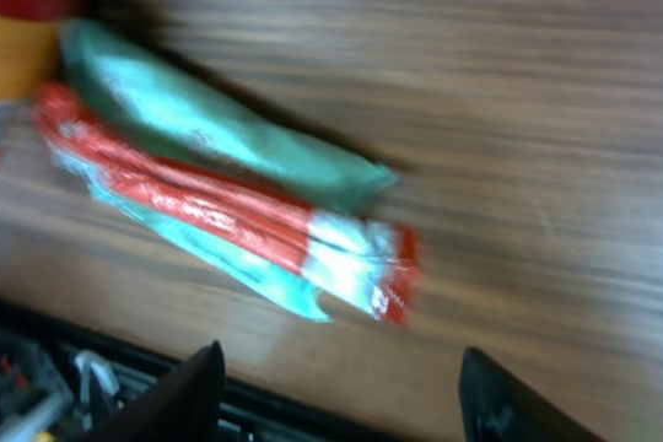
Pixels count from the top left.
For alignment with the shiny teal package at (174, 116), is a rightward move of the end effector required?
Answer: no
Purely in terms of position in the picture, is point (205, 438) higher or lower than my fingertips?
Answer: lower
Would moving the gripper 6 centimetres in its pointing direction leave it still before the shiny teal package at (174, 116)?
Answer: yes
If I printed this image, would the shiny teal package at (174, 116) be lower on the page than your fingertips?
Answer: no
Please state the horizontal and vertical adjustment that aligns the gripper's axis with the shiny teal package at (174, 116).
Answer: left: 6.0 centimetres / up: 4.6 centimetres
